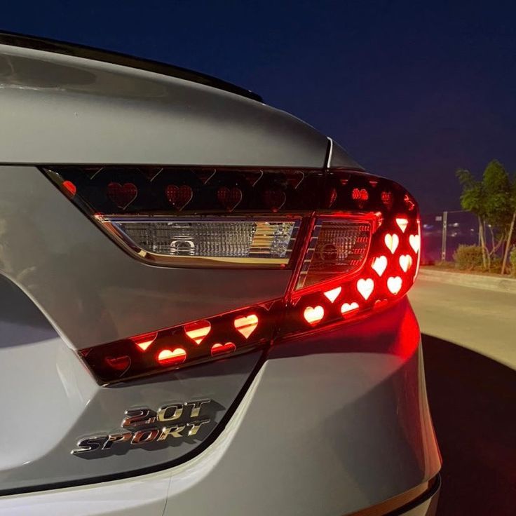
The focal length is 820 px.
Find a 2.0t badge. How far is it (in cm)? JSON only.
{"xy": [149, 428], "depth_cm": 101.4}
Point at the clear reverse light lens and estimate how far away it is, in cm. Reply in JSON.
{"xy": [208, 238], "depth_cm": 101.9}
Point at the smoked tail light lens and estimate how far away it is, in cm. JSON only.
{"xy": [251, 231], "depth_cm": 102.9}
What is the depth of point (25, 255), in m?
0.977
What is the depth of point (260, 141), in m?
1.038
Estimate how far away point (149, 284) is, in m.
0.996
